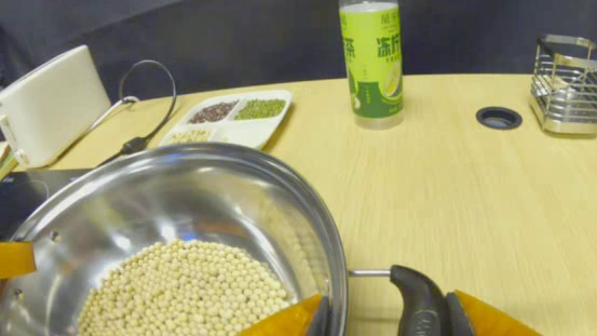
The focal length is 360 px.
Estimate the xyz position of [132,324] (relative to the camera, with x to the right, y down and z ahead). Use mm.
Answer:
(-123, 119, 199)

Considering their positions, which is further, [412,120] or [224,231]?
[412,120]

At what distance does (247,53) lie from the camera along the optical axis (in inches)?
25.75

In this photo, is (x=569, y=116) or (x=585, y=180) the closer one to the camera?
(x=585, y=180)

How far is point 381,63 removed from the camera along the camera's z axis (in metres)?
0.334

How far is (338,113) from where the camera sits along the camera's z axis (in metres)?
0.438

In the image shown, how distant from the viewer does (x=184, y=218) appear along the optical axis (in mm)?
261

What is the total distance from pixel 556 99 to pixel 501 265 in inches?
8.92

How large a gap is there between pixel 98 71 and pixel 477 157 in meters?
0.849

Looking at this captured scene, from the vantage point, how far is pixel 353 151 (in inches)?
14.16

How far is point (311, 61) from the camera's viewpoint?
63.8 centimetres

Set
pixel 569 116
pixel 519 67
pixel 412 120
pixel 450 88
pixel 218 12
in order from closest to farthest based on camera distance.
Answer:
pixel 569 116 < pixel 412 120 < pixel 450 88 < pixel 519 67 < pixel 218 12

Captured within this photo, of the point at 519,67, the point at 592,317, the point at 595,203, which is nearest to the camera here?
the point at 592,317

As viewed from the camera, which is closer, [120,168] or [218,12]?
[120,168]

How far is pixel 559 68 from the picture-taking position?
273 millimetres

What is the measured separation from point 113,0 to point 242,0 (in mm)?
328

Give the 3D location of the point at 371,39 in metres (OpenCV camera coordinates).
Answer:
(0.068, -0.145, 0.318)

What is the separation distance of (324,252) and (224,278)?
3.75 inches

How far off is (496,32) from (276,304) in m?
0.612

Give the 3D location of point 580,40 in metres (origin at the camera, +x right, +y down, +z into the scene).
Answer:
(0.334, -0.185, 0.295)

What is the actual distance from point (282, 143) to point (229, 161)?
17.4 cm

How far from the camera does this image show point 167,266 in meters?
0.241

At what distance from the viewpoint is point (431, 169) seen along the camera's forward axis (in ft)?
1.002
